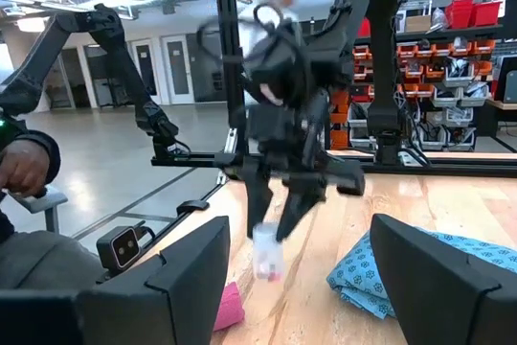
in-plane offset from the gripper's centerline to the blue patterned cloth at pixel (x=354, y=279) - 0.078 meters to the right; 0.160 meters down
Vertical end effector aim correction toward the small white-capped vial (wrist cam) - down
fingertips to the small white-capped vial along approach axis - 0.191 meters
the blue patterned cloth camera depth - 0.321 meters
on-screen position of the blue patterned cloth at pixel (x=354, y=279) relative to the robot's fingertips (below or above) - below
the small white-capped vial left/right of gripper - left
